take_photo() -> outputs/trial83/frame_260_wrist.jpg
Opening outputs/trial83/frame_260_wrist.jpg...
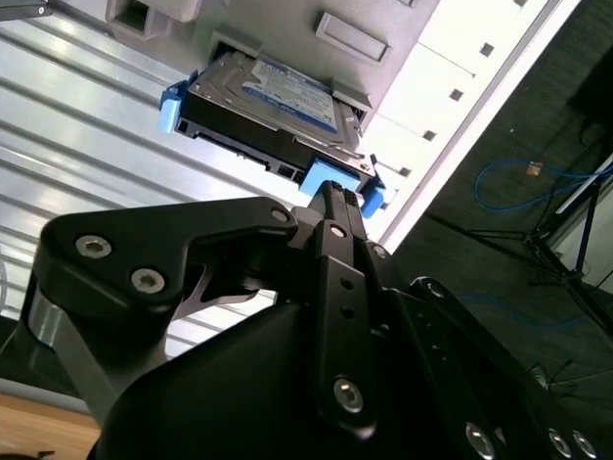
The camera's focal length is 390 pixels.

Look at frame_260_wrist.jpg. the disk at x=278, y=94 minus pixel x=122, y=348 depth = 15.7 cm
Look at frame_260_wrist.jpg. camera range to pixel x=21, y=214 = 39.5 cm
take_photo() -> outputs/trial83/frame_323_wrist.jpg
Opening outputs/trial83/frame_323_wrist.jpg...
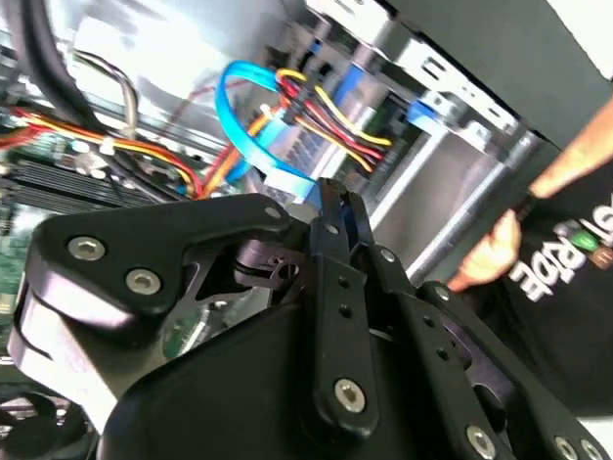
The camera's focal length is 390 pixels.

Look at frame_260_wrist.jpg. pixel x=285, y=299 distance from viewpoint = 11.0 cm
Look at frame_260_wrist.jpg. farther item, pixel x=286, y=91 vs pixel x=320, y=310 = pixel x=286, y=91
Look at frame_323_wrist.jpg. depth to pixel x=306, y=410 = 6.3 cm
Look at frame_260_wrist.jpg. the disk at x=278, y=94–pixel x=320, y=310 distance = 17.7 cm
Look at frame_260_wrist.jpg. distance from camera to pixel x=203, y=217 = 9.7 cm
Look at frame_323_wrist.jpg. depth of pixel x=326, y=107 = 16.8 cm
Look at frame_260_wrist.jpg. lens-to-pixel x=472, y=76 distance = 32.0 cm
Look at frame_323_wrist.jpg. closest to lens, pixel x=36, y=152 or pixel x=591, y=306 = pixel x=36, y=152
